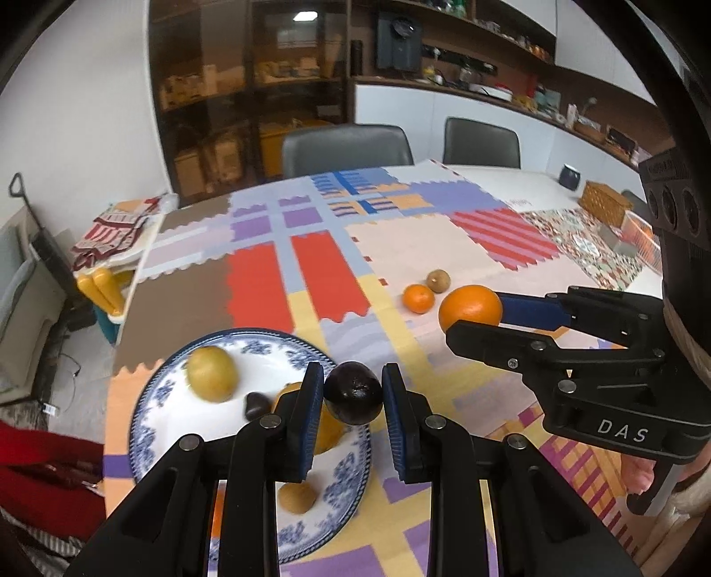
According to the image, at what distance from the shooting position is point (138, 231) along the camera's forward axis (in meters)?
0.911

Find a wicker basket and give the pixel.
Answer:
(607,202)

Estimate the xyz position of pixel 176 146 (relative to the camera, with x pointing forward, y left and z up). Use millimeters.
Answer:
(904, 802, 711)

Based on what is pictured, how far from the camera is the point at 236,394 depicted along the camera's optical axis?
8.78 inches

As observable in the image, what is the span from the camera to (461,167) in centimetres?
70.5

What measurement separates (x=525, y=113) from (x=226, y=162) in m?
1.750

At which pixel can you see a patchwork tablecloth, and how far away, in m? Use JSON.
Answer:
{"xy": [400, 249], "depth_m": 0.388}

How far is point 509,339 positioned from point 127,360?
0.366 m

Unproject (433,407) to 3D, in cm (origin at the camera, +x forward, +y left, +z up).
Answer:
(22.3, -7.2, -9.4)

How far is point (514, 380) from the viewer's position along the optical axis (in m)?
0.238

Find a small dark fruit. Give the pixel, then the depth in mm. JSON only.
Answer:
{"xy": [257, 405], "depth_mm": 197}

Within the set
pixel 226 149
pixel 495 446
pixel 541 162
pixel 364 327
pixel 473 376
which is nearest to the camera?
pixel 495 446

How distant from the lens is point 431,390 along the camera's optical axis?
0.235m

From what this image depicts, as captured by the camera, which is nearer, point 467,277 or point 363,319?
point 363,319

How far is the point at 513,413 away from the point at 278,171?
1.258 metres

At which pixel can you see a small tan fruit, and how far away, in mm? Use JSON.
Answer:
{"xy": [297, 497], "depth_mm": 150}

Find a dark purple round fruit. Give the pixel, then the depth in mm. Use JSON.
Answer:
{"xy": [354, 393], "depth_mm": 115}

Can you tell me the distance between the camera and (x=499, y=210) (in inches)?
20.07

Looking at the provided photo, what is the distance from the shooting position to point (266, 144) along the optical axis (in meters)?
1.018

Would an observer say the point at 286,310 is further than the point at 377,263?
No

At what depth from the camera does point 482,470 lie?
6.2 cm

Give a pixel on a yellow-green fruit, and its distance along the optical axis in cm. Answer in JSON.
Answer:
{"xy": [212, 374], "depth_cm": 19.6}

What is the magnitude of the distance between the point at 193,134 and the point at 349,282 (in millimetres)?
1186
